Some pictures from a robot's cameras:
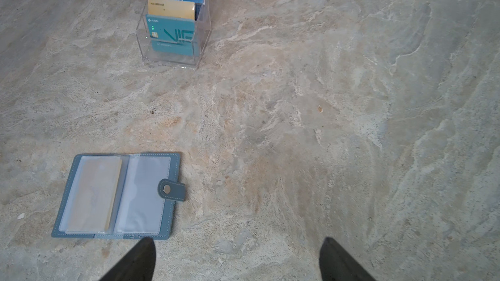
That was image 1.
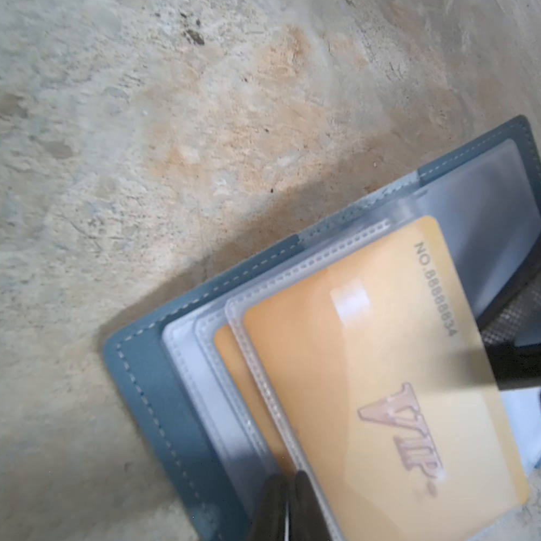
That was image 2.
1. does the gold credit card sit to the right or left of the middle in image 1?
left
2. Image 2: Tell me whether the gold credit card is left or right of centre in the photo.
right
